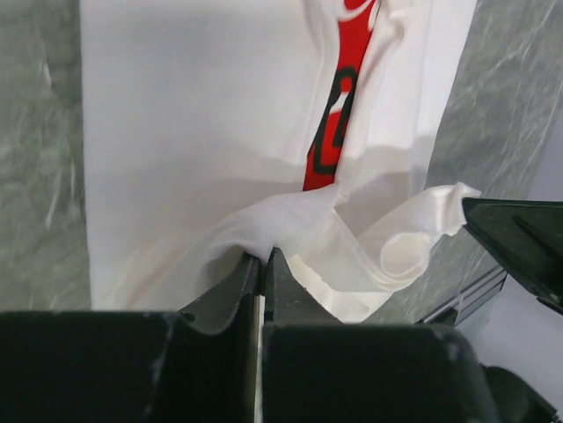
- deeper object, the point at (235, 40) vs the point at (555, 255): point at (555, 255)
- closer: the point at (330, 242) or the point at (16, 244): point at (16, 244)
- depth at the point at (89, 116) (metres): 0.139
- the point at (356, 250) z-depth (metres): 0.209
